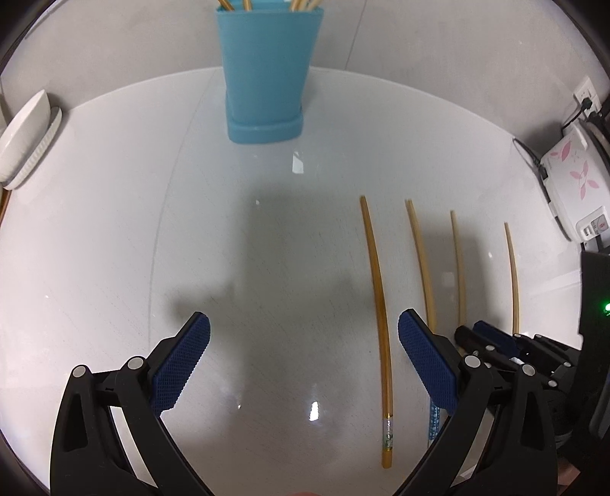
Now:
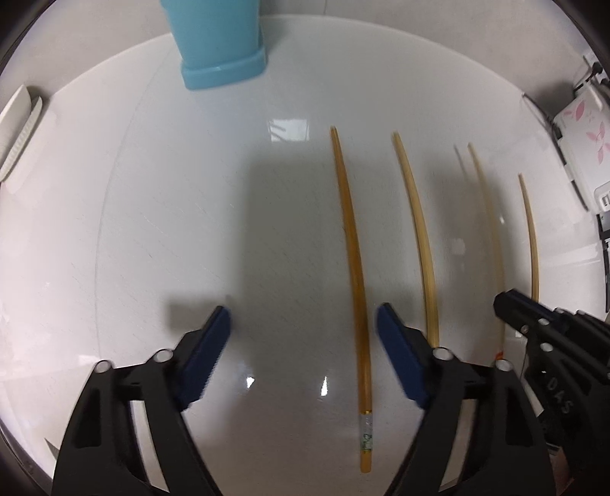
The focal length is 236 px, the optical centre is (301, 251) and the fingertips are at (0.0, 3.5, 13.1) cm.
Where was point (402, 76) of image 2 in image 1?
[411, 133]
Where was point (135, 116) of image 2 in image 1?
[179, 159]
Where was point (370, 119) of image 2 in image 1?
[387, 181]
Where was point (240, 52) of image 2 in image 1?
[283, 116]
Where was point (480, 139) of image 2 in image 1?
[472, 181]
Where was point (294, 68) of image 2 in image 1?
[325, 130]
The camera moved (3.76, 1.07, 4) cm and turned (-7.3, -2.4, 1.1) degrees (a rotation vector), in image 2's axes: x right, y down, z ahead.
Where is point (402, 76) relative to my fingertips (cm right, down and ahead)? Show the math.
In image 1: (411, 133)
Lens distortion: too large to triangulate
Estimated depth ~ 17.9 cm
Right of the camera ~ 10.6 cm
Down from the camera ~ -18.3 cm
Offset = (right, down, depth) - fingertips = (10.6, -18.3, 17.9) - (0.0, 3.5, 13.1) = (10.6, -21.8, 4.8) cm
Between the fingers? no
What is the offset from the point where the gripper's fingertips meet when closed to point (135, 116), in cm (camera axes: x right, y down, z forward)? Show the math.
In image 1: (179, 159)
Lens distortion: too large to triangulate
Estimated depth ~ 14.8 cm
Right of the camera ~ -15.2 cm
Down from the camera ~ -12.3 cm
Offset = (right, down, depth) - fingertips = (-15.2, -12.3, 14.8) - (0.0, 3.5, 13.1) = (-15.2, -15.8, 1.7) cm
Between the fingers? no
